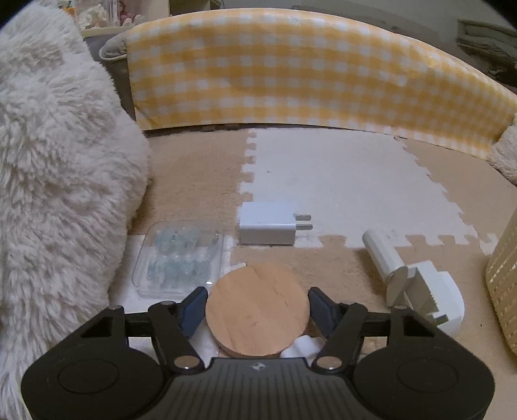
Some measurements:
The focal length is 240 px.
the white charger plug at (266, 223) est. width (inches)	1.5
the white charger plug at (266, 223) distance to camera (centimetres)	19.6
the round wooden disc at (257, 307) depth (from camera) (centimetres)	14.9
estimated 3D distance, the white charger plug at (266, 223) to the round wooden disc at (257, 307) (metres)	0.073
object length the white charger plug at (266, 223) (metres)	0.063
